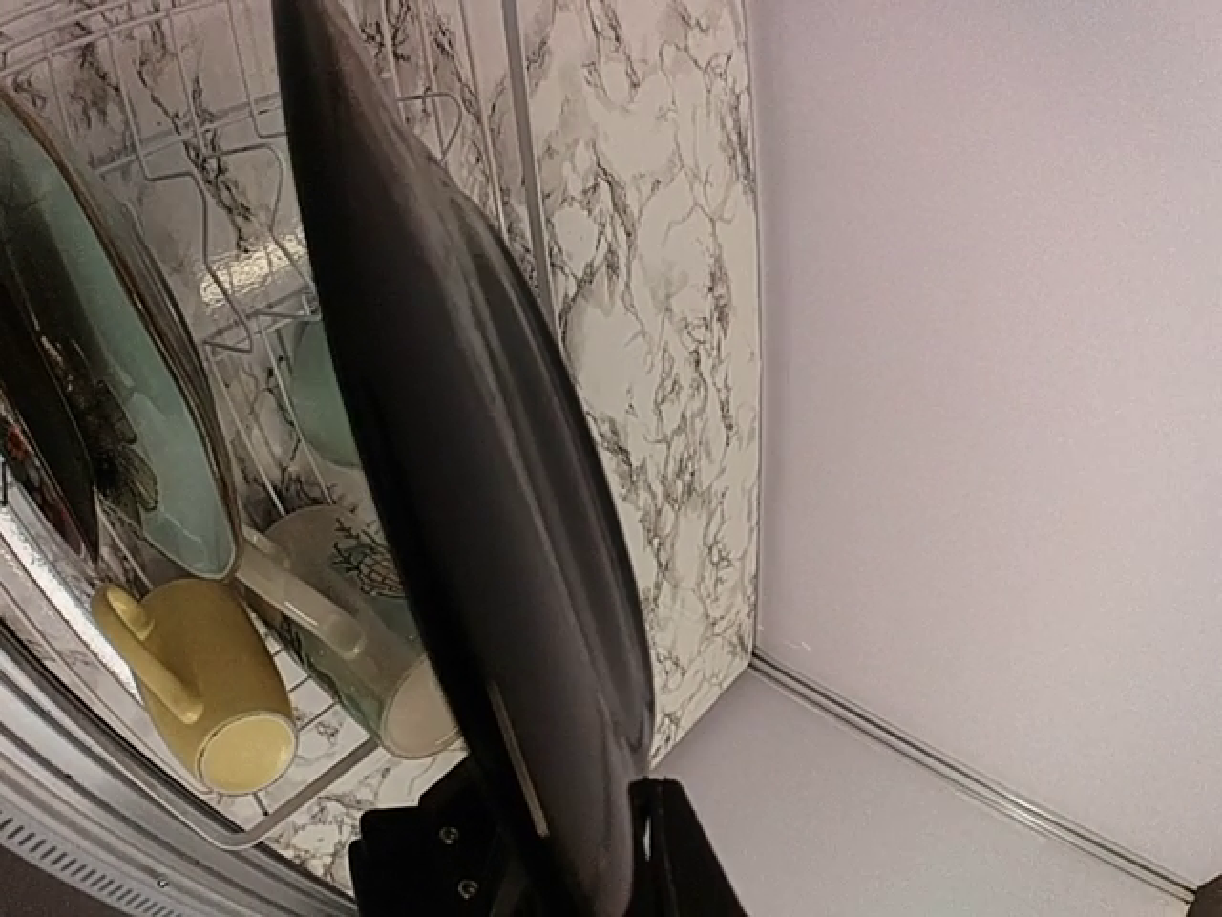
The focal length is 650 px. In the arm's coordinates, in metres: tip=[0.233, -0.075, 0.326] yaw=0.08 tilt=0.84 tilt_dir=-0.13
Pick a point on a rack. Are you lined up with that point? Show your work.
Rack: at (167, 142)
Spot straight below the gripper: (173, 351)
Error right in the picture ≈ 0.023 m
Error up in the picture ≈ 0.106 m
Picture right, in the arm's axes = (cos(yaw), sin(yaw)) = (cos(0.08), sin(0.08)) = (0.997, 0.080)
Picture up, in the arm's axes = (-sin(yaw), cos(yaw)) = (-0.080, 0.997)
Move = error right * picture right + error up * picture up = 0.023 * (0.997, 0.080) + 0.106 * (-0.080, 0.997) = (0.014, 0.108) m
New position = tip + move = (0.233, -0.075) + (0.014, 0.108) = (0.247, 0.033) m
Length of the move = sqrt(0.014^2 + 0.108^2) = 0.109 m
Lined up (within 0.02 m)? 0.109 >= 0.02, so no
